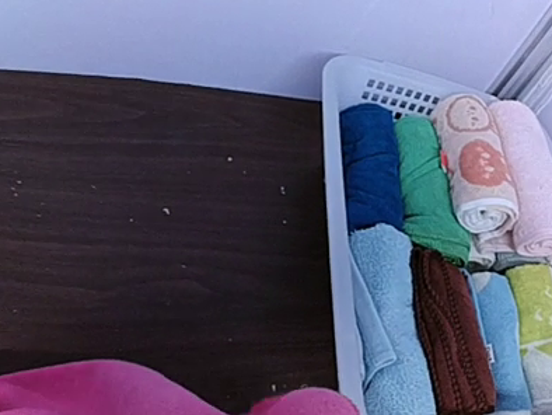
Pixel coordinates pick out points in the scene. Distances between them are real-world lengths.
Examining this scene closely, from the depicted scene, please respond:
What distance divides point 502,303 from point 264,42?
1.096ft

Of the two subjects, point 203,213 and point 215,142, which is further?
point 215,142

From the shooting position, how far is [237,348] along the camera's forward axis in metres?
0.354

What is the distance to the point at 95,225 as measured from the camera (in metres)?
0.379

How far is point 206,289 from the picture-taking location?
376 mm

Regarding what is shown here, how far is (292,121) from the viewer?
1.656 ft

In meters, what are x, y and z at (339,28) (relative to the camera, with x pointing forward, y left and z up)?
(0.450, -0.061, 0.179)

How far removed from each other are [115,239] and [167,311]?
0.075 metres

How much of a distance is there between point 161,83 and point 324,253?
9.71 inches

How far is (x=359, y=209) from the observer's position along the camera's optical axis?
0.375 metres

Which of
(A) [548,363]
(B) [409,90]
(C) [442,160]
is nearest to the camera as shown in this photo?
(A) [548,363]

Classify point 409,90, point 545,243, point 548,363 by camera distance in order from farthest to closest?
point 409,90, point 545,243, point 548,363

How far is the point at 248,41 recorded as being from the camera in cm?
45.6

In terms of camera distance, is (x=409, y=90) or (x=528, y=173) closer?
(x=528, y=173)

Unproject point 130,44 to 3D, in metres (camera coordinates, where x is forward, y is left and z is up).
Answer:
(0.443, 0.148, 0.160)

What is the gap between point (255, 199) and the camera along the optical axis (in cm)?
43.6

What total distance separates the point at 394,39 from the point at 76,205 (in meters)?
0.350

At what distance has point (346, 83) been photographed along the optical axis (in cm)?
42.5

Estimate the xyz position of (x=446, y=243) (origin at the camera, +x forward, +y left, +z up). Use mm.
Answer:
(374, -140, -30)

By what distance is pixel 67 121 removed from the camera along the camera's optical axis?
16.83 inches

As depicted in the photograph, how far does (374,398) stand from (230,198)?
0.223 metres

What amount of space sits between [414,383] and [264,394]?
0.381 ft

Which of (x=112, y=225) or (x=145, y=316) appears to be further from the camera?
(x=112, y=225)
